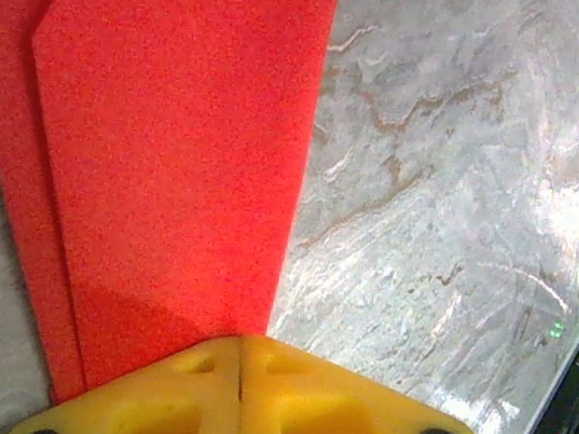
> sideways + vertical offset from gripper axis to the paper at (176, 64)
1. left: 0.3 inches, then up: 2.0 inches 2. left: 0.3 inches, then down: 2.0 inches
1. left: 0.3 inches, then up: 2.0 inches
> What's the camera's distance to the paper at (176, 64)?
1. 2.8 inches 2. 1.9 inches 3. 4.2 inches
1. 2.8 inches
